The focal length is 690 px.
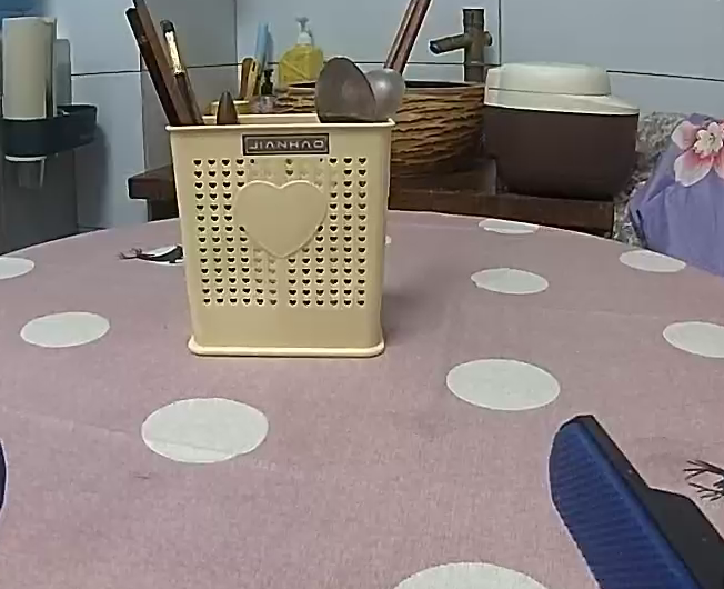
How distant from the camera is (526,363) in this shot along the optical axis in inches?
17.46

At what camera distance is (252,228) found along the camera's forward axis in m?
0.423

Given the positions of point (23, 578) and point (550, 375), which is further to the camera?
point (550, 375)

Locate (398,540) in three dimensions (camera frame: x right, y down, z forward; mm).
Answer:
(17, 106, 280)

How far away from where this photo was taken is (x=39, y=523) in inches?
10.69

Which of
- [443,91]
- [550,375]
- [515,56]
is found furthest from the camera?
[515,56]

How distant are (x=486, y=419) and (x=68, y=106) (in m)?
1.044

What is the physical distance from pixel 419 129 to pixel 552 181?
0.226 meters

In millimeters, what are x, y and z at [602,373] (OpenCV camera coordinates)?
(159, 54, 429)

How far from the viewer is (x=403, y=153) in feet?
3.416

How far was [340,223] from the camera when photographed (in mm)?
425

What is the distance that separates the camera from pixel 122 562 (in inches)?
10.05

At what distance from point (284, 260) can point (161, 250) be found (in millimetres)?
298

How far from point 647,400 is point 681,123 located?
0.702 meters

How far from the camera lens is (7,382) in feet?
1.302

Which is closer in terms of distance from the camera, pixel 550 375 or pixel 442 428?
pixel 442 428

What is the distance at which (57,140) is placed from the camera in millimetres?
1004

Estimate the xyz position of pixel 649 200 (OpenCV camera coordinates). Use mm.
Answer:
(406, -123, 896)

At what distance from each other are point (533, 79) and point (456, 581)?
0.773 m

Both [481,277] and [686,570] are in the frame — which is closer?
[686,570]

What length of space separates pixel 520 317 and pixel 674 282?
0.187 metres

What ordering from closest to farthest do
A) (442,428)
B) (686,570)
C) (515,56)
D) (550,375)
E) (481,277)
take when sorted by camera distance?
(686,570) < (442,428) < (550,375) < (481,277) < (515,56)

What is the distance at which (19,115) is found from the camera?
0.948 meters
